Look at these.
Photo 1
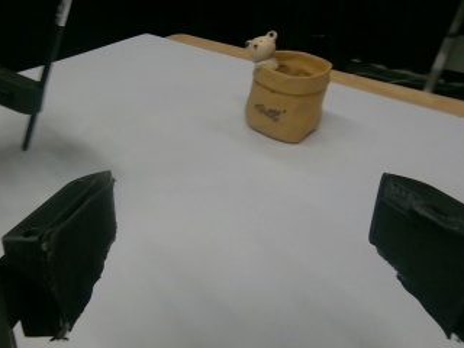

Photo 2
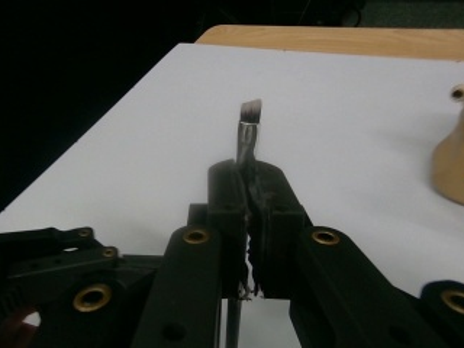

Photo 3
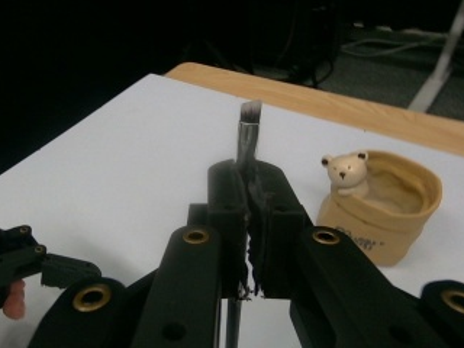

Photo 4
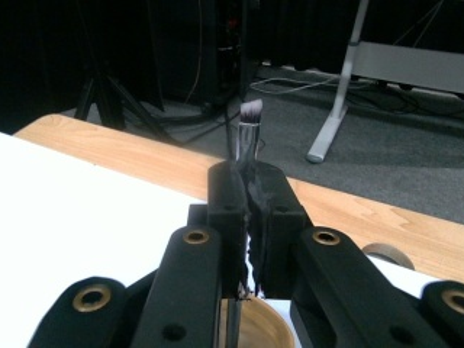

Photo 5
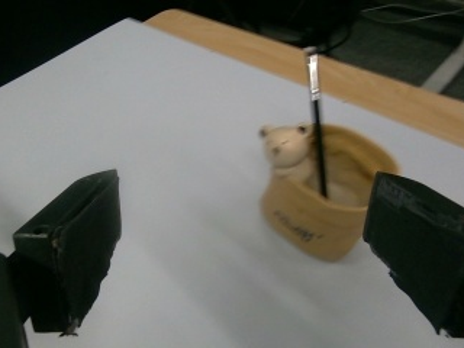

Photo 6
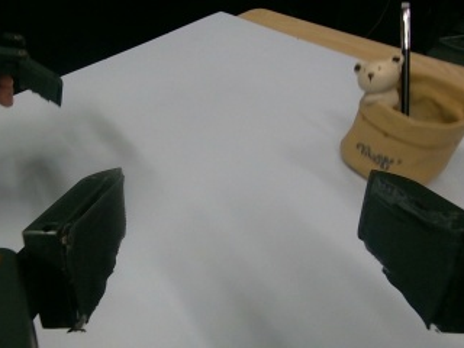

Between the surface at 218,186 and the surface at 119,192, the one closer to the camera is the surface at 119,192.
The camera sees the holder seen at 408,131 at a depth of 23.4cm.
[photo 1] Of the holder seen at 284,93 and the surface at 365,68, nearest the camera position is the holder seen at 284,93.
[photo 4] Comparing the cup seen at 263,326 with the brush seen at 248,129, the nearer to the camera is the brush.
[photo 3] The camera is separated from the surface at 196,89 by 53.4cm.
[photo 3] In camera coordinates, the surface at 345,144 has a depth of 40.3cm.
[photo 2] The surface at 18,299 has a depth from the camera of 13.5cm.
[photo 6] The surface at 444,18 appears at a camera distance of 151.5cm.
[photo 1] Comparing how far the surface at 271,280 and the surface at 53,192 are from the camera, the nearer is the surface at 271,280.
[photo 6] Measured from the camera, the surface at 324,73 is 42.5cm away.
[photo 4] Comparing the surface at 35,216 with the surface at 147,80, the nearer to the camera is the surface at 35,216.
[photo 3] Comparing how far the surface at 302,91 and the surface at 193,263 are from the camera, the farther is the surface at 302,91.
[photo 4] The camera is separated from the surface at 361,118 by 161.6cm.
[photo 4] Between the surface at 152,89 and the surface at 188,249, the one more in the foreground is the surface at 188,249.
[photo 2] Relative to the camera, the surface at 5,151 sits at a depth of 80.5cm.
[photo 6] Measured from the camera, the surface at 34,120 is 40.4cm away.
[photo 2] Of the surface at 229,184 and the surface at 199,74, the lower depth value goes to the surface at 229,184.
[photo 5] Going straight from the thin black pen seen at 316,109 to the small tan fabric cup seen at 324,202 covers 6.5cm.
